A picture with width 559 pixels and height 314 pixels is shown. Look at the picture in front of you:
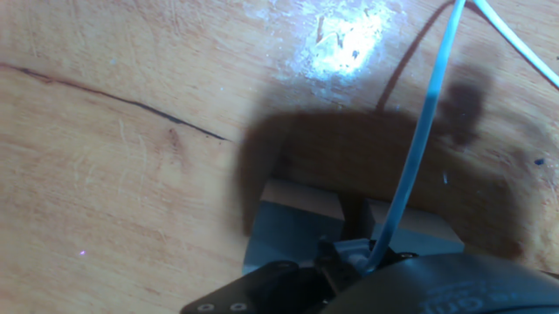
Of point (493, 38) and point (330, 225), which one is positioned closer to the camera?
point (330, 225)

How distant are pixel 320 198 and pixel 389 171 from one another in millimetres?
52

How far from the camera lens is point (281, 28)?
0.819ft

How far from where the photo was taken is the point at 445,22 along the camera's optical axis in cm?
24.2

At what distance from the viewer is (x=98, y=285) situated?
29.5 cm

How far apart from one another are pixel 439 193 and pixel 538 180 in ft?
0.204

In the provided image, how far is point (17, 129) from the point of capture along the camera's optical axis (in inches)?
10.86

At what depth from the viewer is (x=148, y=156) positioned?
0.894 ft

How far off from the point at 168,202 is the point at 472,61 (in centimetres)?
22.1

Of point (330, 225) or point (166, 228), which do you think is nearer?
point (330, 225)

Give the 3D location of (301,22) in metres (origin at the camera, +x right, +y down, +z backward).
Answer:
(0.010, -0.086, -0.248)

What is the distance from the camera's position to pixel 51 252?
29.3cm

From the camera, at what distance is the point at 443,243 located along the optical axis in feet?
0.715

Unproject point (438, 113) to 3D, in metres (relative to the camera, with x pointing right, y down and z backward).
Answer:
(0.098, -0.029, -0.253)

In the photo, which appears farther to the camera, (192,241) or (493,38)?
(192,241)

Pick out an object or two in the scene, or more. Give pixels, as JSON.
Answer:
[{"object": "power cord", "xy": [417, 158]}]

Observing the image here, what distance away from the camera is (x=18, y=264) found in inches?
11.68

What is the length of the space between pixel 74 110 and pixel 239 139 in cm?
11.4
